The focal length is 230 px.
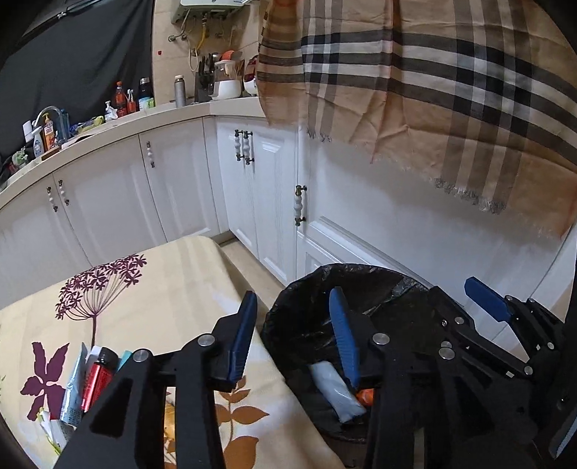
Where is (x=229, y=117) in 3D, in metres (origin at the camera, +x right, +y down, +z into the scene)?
(-0.229, -0.453, 0.773)

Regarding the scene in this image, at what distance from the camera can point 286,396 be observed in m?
0.136

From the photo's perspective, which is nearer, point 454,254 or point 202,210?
point 454,254

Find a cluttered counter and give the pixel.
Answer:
[104,118]

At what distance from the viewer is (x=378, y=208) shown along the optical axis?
0.413 m

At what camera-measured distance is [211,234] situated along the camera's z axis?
1202 millimetres

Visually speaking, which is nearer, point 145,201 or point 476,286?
point 476,286

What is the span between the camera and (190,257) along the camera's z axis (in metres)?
0.265

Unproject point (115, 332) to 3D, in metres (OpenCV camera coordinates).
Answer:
(-0.181, 0.100, 0.169)

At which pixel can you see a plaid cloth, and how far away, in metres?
(419, 73), 0.200 metres

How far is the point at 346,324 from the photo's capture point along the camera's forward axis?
8.9 centimetres

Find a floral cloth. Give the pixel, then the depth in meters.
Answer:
(160, 288), 0.222 meters

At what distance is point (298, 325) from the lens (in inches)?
13.15

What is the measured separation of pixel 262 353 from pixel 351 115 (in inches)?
13.39

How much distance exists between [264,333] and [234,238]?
1.069 meters

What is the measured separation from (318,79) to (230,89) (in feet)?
2.830

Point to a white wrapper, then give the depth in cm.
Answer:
[336,389], 26.8 cm

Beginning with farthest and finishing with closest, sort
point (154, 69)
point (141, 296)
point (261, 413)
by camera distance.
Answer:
point (154, 69) > point (141, 296) > point (261, 413)

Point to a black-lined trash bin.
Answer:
[289, 316]

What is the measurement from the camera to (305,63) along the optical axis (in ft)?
1.100

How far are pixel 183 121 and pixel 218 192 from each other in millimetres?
405

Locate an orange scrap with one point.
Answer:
(364, 395)

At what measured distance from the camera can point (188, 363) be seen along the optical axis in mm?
64
